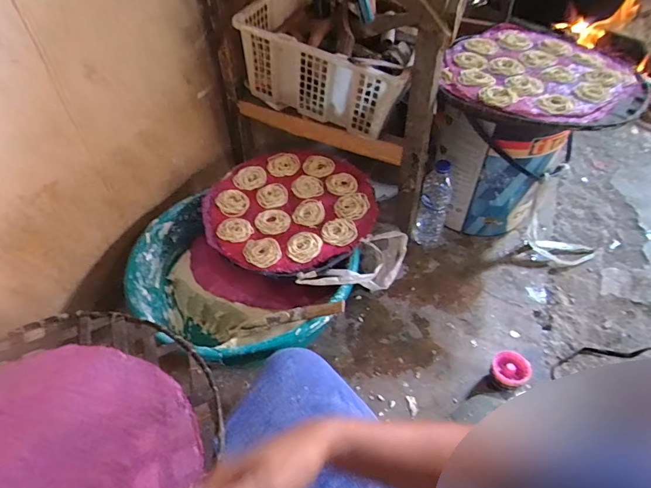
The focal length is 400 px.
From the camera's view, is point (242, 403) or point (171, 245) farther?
point (171, 245)

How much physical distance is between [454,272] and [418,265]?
83 mm

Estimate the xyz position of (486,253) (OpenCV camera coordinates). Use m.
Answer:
(0.399, 0.024, 0.999)

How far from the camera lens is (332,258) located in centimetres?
75.4

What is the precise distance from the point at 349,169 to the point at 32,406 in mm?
697

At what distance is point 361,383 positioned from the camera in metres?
0.761

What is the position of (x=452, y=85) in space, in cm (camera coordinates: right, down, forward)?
(24.1, -30.3, 76.5)

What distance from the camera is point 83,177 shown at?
73.4cm

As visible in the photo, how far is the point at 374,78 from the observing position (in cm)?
73.2

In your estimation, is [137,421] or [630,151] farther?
[630,151]

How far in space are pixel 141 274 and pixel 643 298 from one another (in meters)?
1.078

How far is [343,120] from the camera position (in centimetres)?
84.2

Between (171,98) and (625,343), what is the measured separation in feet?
3.546

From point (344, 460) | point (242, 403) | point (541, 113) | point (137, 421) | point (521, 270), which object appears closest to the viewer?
point (344, 460)

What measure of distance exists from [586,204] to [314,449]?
1098 millimetres

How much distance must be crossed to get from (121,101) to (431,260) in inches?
29.09

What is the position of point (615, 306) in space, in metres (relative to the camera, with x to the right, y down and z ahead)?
(0.647, 0.139, 0.897)

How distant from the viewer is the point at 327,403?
1.732 feet

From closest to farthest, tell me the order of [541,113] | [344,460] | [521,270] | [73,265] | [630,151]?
[344,460] < [541,113] < [73,265] < [521,270] < [630,151]

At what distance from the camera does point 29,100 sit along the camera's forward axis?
62.0 centimetres

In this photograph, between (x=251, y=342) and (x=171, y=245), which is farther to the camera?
(x=171, y=245)

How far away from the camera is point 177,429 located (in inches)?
18.34

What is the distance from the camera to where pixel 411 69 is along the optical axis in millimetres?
699
